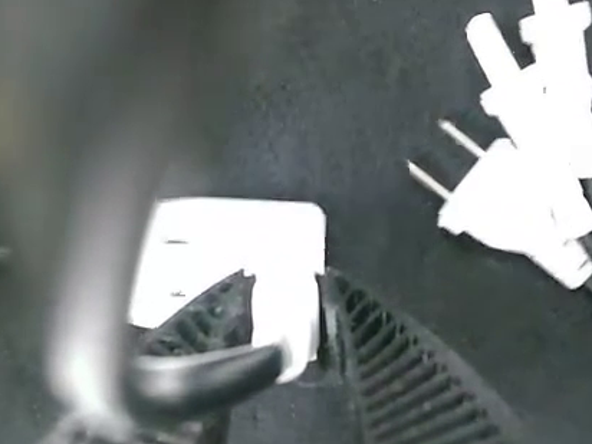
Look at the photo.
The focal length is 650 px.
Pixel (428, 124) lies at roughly 16.1cm from the camera.
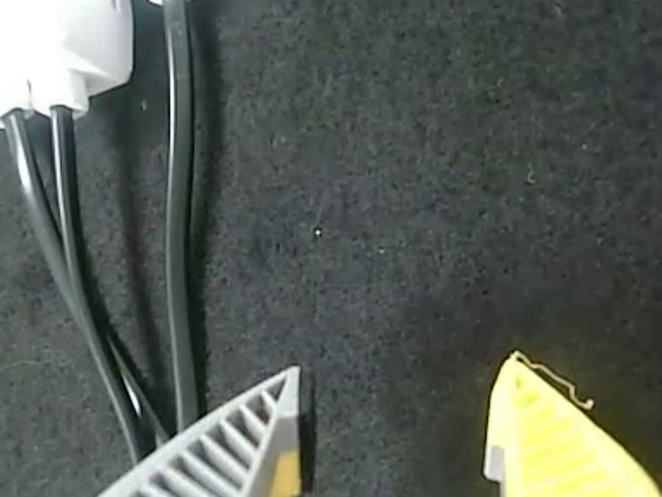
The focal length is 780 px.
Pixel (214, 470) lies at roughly 10.4cm from the camera.
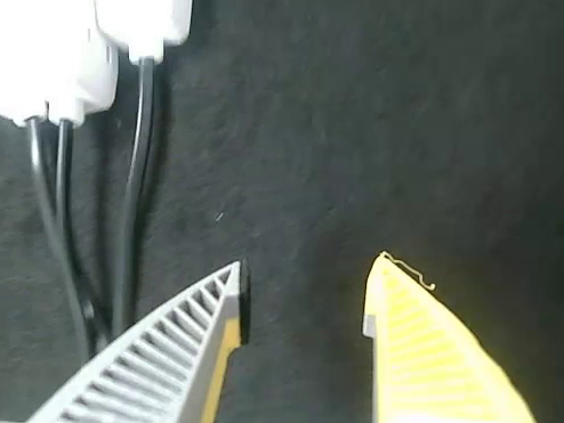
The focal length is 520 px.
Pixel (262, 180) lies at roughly 16.8cm from the camera.
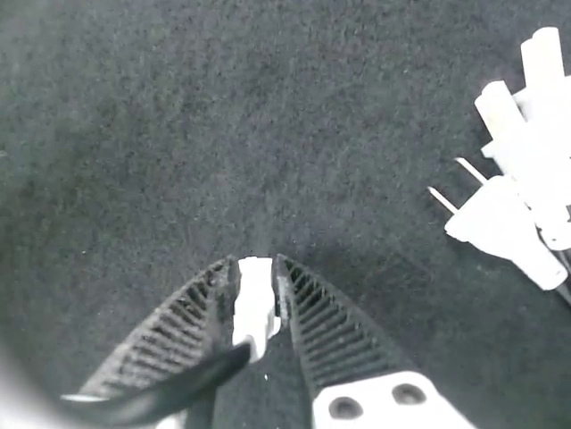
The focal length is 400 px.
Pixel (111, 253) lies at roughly 14.2cm from the camera.
